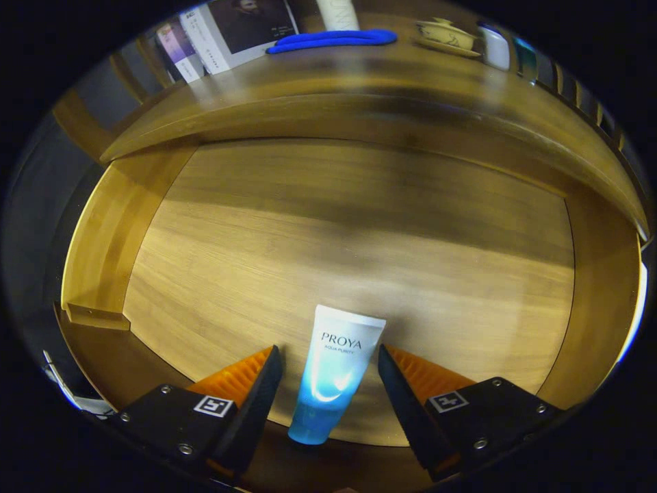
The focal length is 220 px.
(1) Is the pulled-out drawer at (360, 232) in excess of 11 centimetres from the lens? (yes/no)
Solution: yes
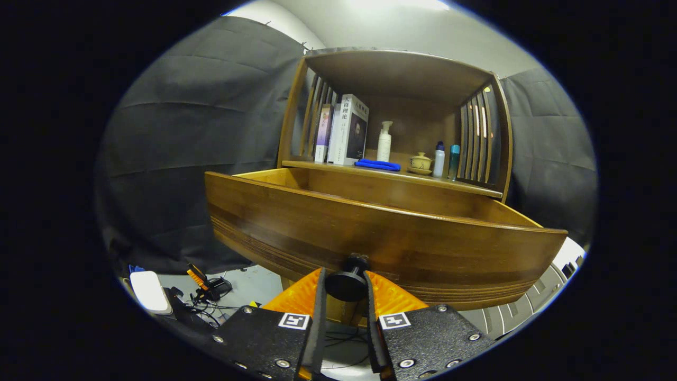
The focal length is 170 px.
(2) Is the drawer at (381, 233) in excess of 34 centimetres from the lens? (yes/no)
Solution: no
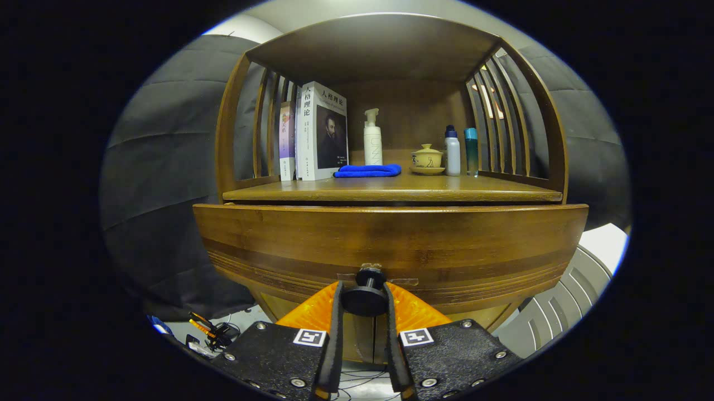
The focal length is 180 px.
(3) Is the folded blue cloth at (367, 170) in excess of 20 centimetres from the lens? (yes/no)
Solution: yes
